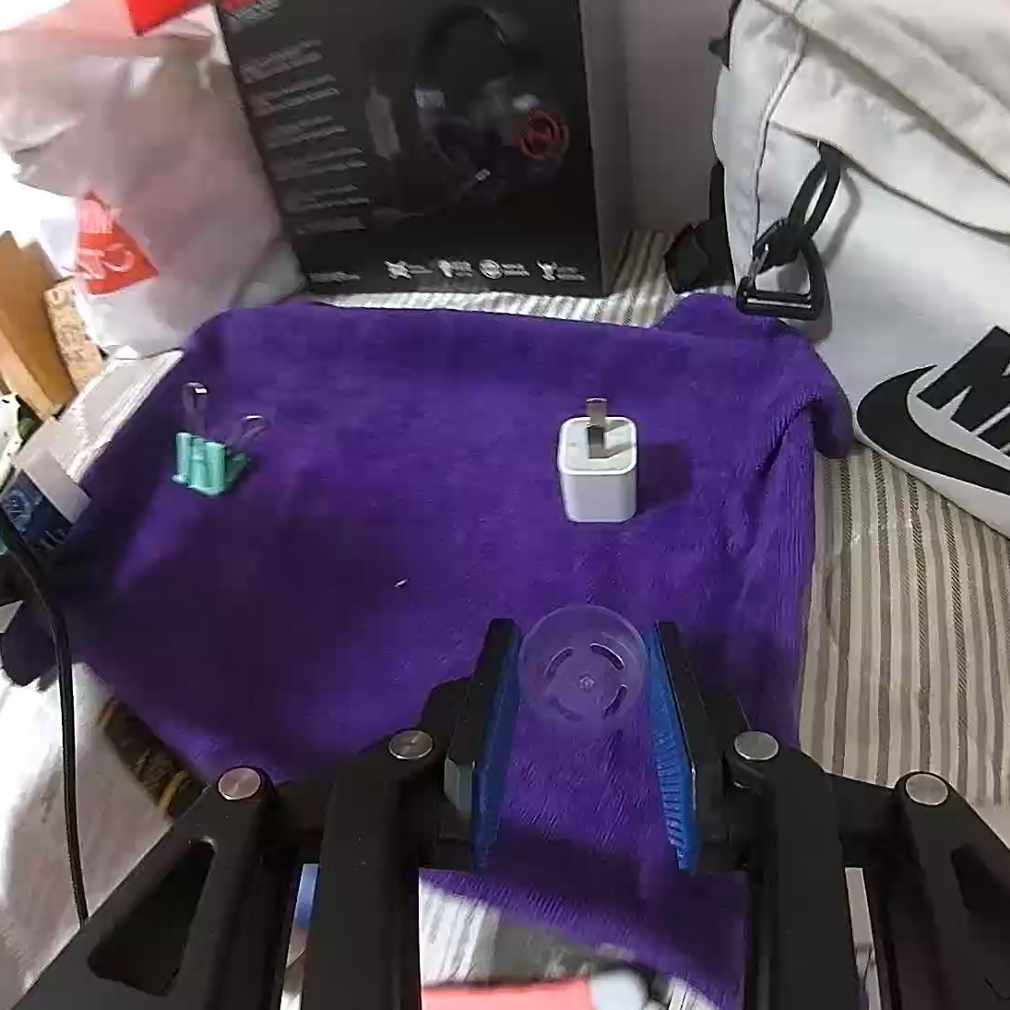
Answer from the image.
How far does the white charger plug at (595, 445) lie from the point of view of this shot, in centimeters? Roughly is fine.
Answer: ~19 centimeters
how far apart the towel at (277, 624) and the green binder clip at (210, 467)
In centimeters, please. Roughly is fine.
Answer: ~10 centimeters
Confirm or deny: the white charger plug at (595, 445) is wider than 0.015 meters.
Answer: yes
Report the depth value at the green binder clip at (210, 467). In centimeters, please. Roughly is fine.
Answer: ~23 centimeters
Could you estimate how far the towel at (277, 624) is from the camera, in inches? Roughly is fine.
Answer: ~8 inches
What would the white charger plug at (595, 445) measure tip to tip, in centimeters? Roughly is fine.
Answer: ~4 centimeters
